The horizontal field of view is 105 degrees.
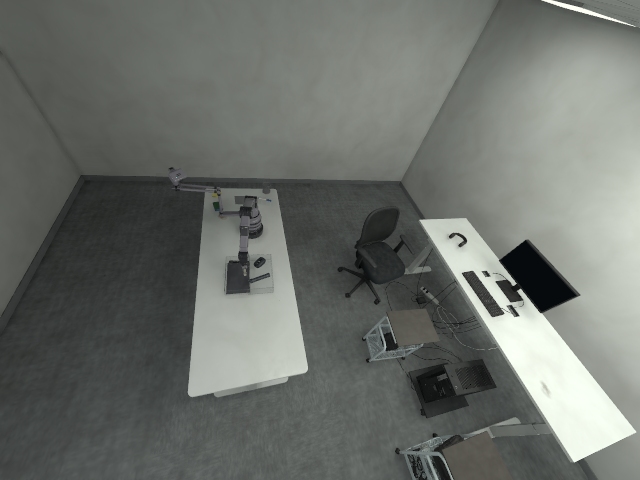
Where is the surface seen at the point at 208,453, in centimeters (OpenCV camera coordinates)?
(-85.3, 163.3, 188.3)

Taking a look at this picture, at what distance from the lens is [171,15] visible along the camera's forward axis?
2316 millimetres

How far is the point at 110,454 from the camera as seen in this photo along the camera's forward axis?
1.781m

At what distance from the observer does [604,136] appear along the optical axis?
6.739 feet

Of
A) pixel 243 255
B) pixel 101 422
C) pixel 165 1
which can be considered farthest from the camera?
pixel 165 1

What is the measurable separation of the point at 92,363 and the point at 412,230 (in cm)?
410.3

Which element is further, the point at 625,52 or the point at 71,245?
the point at 71,245

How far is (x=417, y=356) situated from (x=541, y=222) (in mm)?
1892

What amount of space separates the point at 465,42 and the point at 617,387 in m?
3.893

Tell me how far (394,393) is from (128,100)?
13.810 ft

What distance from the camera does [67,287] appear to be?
95.89 inches

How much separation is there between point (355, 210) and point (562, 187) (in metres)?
2.413

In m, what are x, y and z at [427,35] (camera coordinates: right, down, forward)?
(1.274, -2.424, 2.918)

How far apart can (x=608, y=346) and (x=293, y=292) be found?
2.719 metres

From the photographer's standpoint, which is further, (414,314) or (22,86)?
(22,86)

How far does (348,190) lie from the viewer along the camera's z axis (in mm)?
4334

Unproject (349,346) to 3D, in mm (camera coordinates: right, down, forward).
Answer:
(312, 1128, 2607)

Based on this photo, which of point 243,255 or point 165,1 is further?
point 165,1

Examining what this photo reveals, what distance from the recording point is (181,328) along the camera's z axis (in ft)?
7.877

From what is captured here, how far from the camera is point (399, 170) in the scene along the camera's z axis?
4495mm

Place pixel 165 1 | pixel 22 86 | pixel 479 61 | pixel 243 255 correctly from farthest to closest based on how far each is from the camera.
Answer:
pixel 479 61
pixel 22 86
pixel 165 1
pixel 243 255

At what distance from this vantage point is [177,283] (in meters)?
2.677

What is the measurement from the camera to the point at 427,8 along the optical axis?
2.715 m
